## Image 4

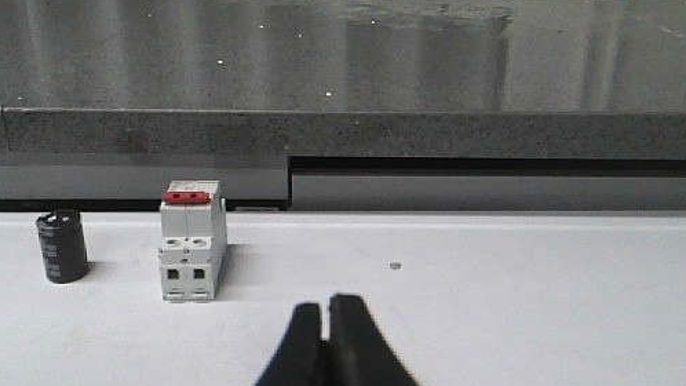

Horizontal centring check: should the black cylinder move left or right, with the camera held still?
right
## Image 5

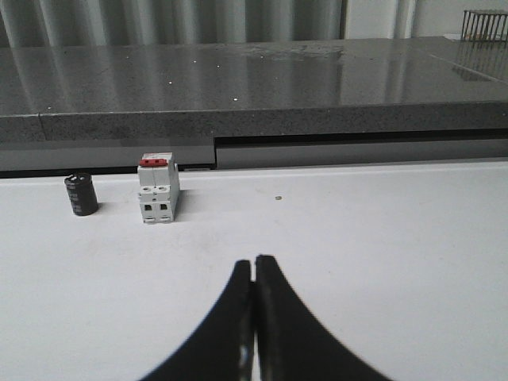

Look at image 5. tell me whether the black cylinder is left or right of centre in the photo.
left
